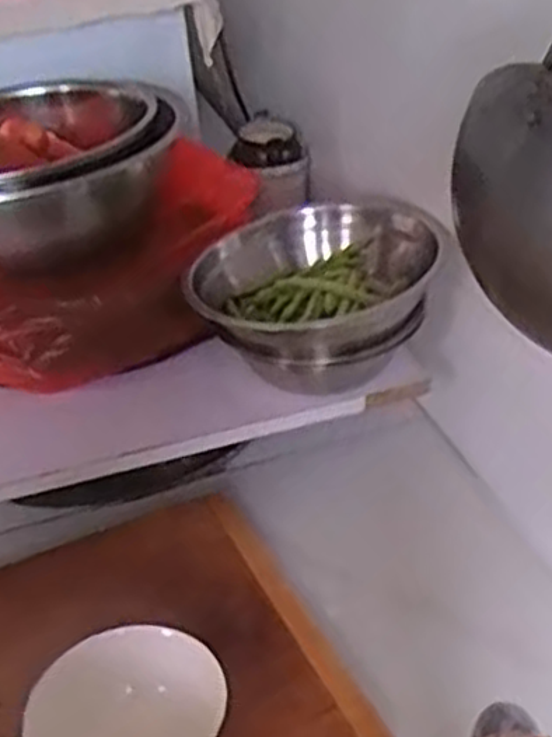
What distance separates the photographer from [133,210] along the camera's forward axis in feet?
2.901

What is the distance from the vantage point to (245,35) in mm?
1566

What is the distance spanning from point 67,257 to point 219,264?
14.1cm

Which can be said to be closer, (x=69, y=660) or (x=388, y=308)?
(x=69, y=660)

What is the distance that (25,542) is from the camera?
88.9 centimetres

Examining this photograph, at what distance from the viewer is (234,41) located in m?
1.542

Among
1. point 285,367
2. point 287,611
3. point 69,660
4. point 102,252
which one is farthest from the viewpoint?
point 102,252

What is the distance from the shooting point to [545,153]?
46.8cm

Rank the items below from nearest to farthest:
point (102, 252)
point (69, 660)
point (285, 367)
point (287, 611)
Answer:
1. point (69, 660)
2. point (287, 611)
3. point (285, 367)
4. point (102, 252)

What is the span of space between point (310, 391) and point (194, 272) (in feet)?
0.520

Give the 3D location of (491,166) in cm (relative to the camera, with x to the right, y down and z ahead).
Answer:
(11.5, -10.8, 50.0)

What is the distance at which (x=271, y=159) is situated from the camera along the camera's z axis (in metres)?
1.099

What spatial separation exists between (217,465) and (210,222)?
23.7 cm

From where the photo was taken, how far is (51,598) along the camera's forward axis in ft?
2.442

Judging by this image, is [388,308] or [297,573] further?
[297,573]

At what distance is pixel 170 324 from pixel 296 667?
0.357 meters

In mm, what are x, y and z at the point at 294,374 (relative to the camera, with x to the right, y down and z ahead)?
(17, 6, 811)

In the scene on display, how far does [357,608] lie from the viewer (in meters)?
0.894

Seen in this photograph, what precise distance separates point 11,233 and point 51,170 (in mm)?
66

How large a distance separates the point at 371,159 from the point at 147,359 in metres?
0.411

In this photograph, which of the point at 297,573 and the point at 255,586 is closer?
the point at 255,586

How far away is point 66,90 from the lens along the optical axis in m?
0.963

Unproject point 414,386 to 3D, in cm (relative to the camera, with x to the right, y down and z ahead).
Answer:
(12.4, 1.6, 83.6)
